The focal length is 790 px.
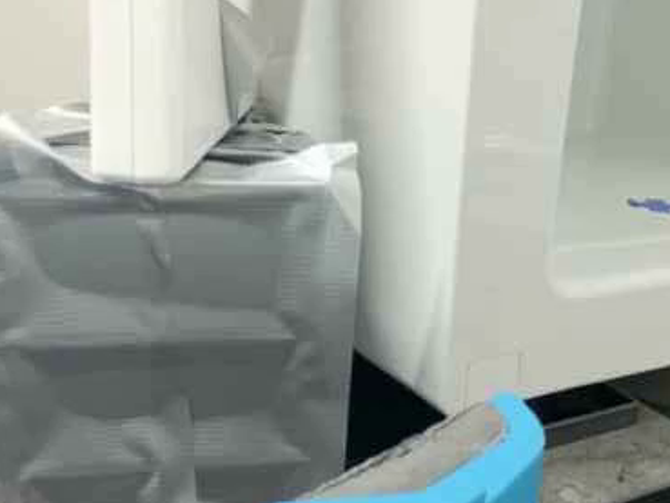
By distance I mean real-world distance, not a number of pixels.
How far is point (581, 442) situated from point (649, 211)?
0.438ft

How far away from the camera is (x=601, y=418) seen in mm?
239

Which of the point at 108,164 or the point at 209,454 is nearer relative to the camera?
the point at 108,164

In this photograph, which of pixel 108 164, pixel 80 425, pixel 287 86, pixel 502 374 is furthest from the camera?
pixel 287 86

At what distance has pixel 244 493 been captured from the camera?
0.704 ft

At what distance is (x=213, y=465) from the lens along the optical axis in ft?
0.694

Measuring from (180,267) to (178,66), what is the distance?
47 mm

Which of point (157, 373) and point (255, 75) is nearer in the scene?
point (157, 373)

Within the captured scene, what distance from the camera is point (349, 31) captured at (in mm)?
248

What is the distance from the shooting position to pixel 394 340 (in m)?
0.239

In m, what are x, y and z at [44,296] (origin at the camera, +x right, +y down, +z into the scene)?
(-0.068, 0.011, 0.195)

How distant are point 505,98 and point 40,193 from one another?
11.4cm

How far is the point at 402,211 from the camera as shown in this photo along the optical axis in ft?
0.752

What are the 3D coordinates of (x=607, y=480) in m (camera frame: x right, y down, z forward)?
(0.076, 0.064, 0.212)

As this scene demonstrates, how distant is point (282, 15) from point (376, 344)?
0.123m

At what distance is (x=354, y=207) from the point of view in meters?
0.197

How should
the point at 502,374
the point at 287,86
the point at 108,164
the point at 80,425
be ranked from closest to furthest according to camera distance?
the point at 108,164, the point at 80,425, the point at 502,374, the point at 287,86

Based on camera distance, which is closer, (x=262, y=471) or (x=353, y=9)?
(x=262, y=471)

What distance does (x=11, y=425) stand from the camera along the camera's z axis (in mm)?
202

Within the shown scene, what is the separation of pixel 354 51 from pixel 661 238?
0.433 feet

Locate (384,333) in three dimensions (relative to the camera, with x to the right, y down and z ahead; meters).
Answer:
(0.015, 0.026, 0.245)

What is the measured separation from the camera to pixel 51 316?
19.7 cm

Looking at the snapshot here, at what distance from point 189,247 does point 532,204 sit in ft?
0.303
